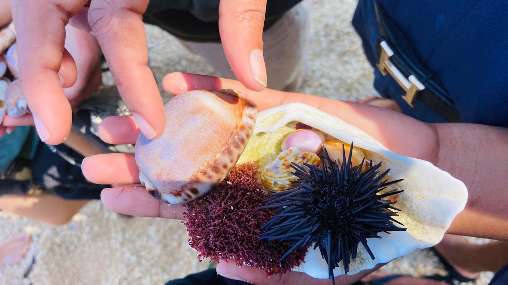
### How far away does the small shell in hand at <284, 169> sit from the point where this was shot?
0.205 m

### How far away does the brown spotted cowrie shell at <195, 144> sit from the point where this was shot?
0.202 m

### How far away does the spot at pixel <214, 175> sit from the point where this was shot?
0.207 m

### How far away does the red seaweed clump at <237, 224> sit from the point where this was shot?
0.202 m

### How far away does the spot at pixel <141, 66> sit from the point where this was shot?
0.171 m

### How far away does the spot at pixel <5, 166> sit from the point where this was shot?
0.290 m

